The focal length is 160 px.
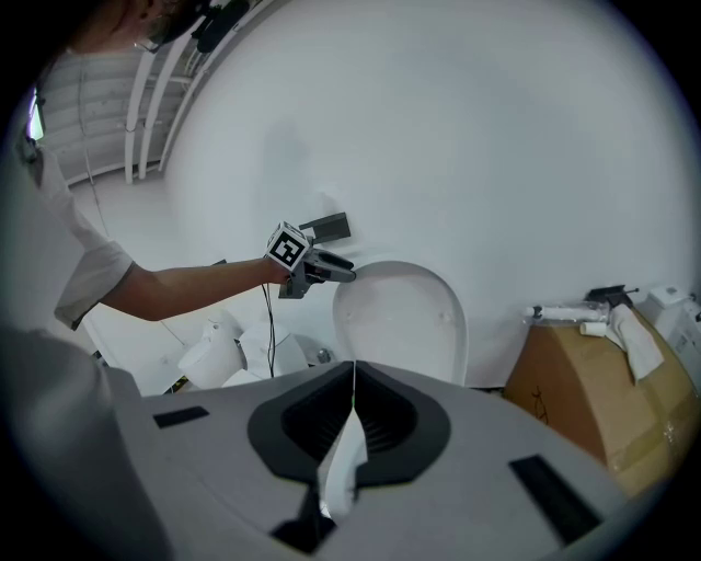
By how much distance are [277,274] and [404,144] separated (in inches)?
21.17

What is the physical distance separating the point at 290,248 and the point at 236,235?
945 millimetres

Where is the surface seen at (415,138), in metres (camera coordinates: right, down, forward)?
(0.191, -0.445, 0.404)

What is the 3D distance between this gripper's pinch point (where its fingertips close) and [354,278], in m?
0.26

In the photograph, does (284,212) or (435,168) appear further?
(284,212)

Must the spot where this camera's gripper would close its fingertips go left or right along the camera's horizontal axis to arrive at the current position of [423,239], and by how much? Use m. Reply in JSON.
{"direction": "right", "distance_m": 0.248}

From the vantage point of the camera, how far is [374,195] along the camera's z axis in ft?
1.78

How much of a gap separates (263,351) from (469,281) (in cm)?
104.1

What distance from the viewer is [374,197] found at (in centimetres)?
54.5

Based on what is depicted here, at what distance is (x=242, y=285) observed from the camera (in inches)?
12.31

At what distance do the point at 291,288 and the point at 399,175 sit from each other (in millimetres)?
478

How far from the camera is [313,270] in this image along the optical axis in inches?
13.04

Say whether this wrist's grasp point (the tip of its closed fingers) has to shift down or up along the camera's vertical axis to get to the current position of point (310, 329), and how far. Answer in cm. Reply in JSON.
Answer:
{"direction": "down", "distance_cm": 26.2}

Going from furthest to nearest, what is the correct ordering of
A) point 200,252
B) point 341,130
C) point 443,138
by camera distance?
point 200,252
point 341,130
point 443,138

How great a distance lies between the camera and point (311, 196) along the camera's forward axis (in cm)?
57.1

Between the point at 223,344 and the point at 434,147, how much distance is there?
205.5 cm

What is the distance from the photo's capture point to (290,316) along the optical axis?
41.78 inches

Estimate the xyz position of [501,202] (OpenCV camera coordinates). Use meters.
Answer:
(0.457, -0.246, 0.385)

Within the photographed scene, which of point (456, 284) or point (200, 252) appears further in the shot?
point (200, 252)

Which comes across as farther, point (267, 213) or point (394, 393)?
point (267, 213)

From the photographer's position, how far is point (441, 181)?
43.6cm

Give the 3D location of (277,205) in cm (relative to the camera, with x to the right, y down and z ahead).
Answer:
(-36.7, -36.2, 71.0)

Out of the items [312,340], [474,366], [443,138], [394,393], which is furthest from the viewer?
[312,340]

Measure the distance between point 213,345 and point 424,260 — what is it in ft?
6.15

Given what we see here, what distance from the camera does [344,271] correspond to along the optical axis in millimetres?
355

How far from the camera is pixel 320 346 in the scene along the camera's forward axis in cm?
108.6

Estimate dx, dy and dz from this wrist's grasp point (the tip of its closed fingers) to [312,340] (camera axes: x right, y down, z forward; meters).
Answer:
(-0.281, 0.356, 0.981)
